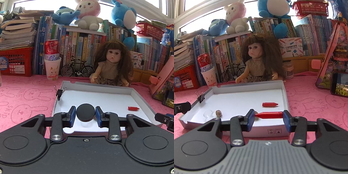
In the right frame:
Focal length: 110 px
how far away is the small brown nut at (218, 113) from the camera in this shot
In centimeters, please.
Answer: Looking through the camera, the small brown nut at (218, 113) is about 27.7 cm away.
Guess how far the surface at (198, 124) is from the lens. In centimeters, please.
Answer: The depth of the surface at (198, 124) is 21.2 cm.
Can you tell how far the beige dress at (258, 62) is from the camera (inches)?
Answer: Looking through the camera, the beige dress at (258, 62) is about 17.3 in away.
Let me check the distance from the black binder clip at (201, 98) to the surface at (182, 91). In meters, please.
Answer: The estimated distance from the surface at (182, 91) to the black binder clip at (201, 98) is 0.375 m.
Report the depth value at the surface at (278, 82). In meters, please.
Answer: The surface at (278, 82) is at a depth of 0.387 m.
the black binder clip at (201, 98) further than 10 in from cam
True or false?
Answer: True
